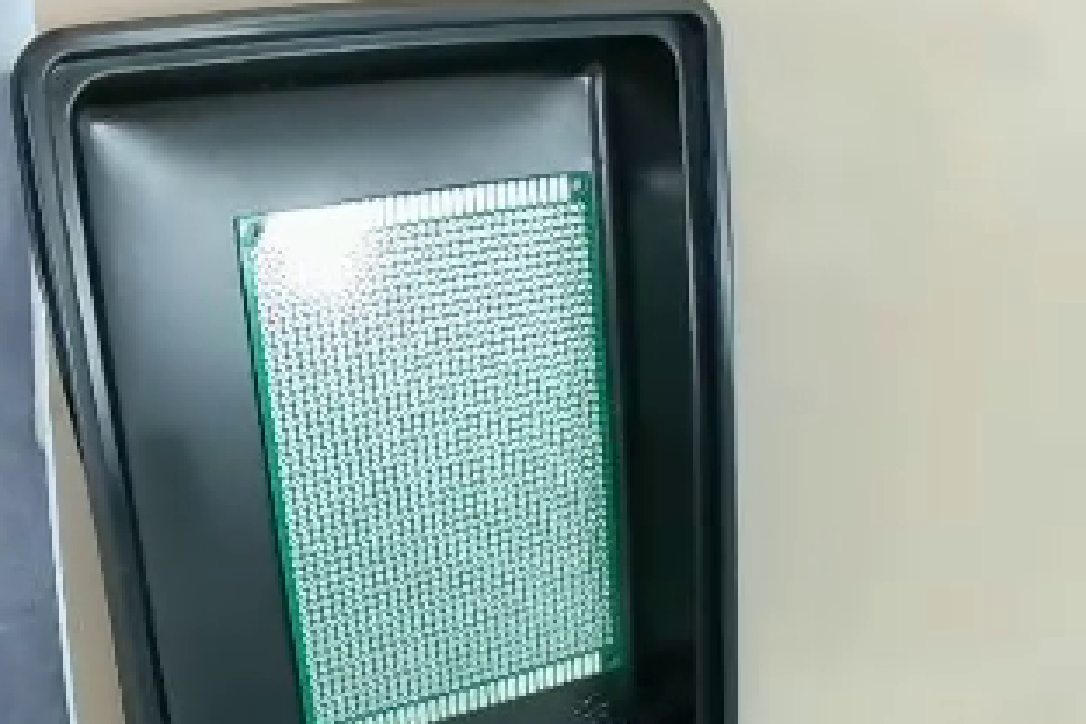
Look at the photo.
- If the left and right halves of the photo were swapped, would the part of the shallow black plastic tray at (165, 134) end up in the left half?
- no
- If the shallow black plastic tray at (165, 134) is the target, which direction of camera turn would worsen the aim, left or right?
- right
